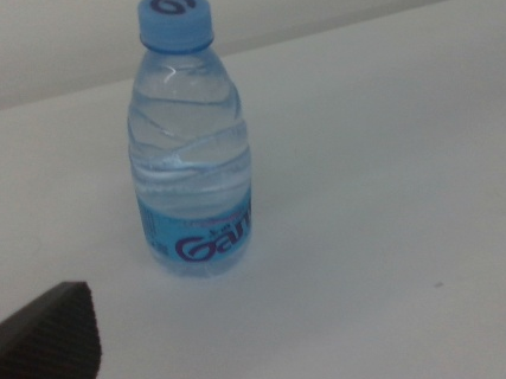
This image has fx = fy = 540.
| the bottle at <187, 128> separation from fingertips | 15.6cm |
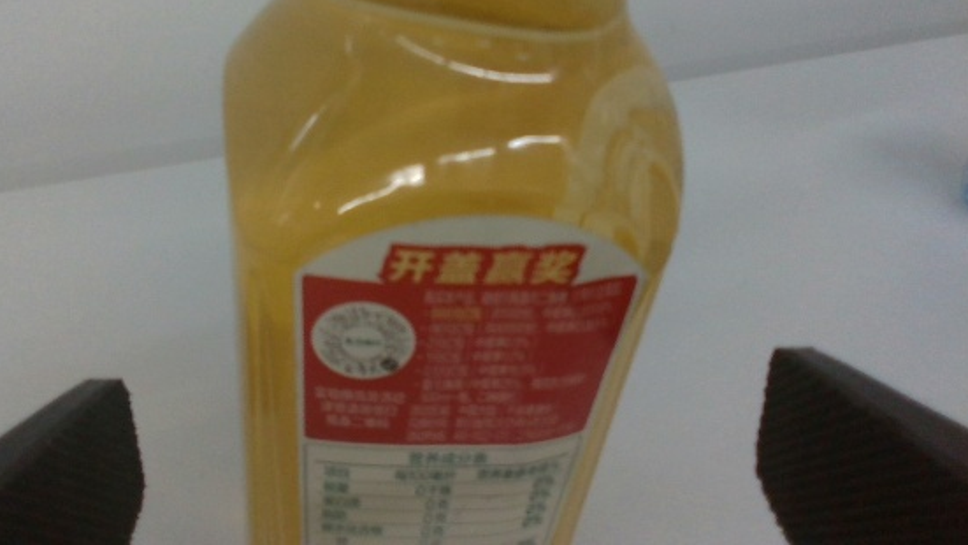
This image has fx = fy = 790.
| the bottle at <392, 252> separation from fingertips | 4.1cm |
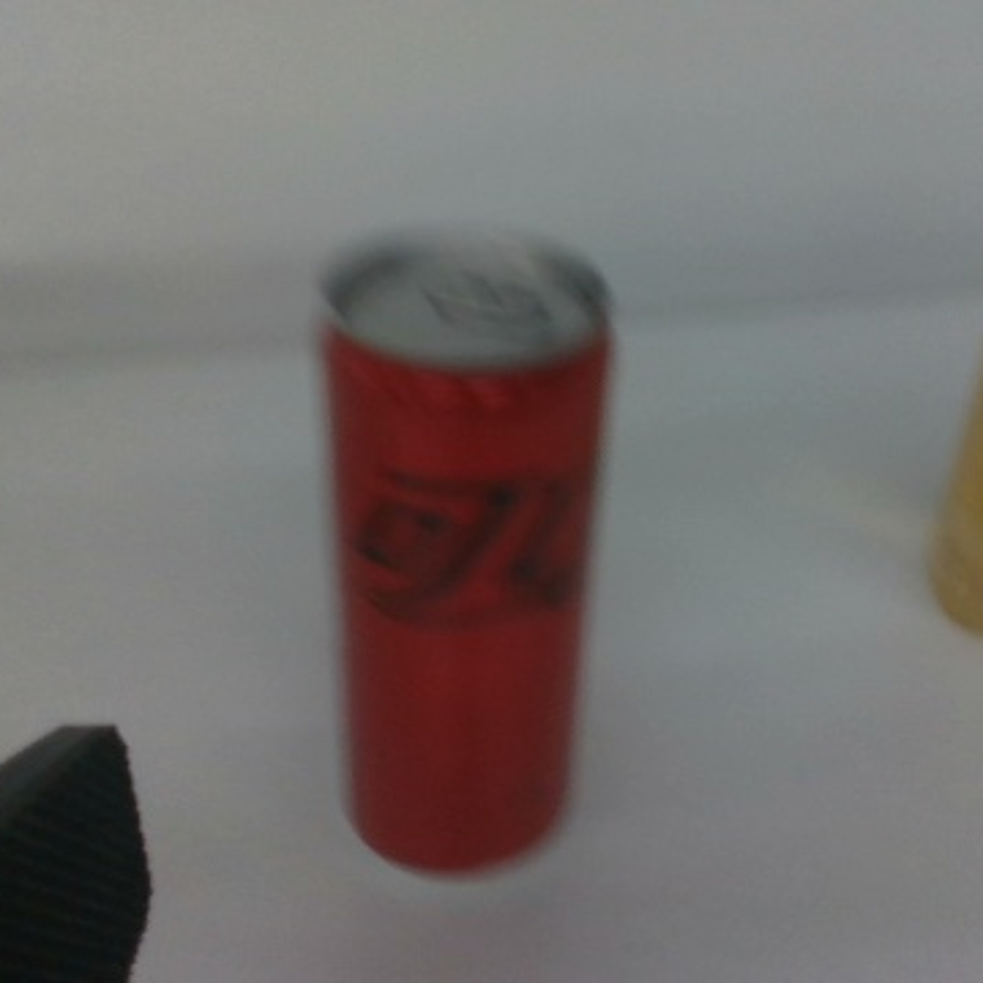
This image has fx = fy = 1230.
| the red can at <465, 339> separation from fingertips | 11.2cm |
